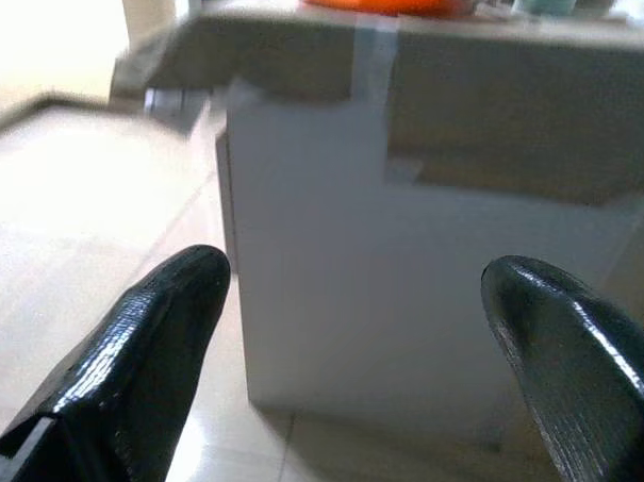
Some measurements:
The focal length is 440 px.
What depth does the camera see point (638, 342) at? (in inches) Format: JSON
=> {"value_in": 2.6}
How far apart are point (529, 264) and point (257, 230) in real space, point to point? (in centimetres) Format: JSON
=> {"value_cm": 60.4}
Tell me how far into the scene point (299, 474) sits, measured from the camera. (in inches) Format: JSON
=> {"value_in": 33.0}
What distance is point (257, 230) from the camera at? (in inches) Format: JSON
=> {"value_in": 26.7}
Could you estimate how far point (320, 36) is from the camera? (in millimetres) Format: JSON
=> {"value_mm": 477}
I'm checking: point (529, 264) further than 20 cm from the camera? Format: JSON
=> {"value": false}
